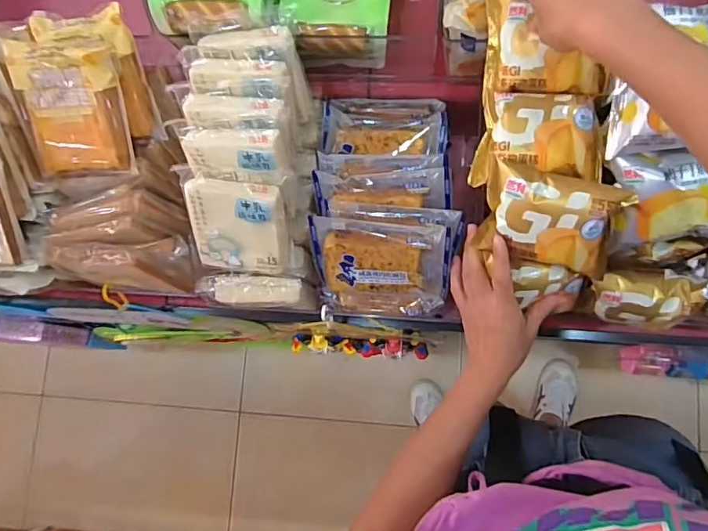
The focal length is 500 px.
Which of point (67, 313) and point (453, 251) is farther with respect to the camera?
point (67, 313)

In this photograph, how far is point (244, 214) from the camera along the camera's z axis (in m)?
0.534

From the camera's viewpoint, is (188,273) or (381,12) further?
(188,273)

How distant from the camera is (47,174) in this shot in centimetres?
62.2

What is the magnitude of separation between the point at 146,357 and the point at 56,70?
3.987 ft

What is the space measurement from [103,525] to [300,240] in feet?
4.451

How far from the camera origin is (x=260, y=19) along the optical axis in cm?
55.7

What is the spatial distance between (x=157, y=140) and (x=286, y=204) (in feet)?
0.633

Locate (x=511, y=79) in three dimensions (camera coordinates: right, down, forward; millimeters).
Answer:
(157, -184, 490)

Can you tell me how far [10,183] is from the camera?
61.3 cm

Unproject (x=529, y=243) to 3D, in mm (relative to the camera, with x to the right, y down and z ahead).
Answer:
(165, -21, 466)

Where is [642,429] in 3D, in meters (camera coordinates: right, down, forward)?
(0.398, 0.226, 0.673)

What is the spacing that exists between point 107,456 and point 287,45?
1.490 metres

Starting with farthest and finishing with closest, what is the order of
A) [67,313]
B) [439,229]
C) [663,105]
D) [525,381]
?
[525,381] > [67,313] > [439,229] > [663,105]

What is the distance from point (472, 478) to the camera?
1.546 feet

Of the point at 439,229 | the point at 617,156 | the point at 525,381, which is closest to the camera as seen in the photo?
the point at 617,156

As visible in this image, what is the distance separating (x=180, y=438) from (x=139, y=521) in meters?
0.244

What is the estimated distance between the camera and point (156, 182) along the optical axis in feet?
2.077

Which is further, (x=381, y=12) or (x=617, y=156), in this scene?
(x=381, y=12)

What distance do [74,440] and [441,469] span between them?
1.496m

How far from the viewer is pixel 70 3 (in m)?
0.772

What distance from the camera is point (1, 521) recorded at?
1517 millimetres

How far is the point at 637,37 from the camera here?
339 millimetres
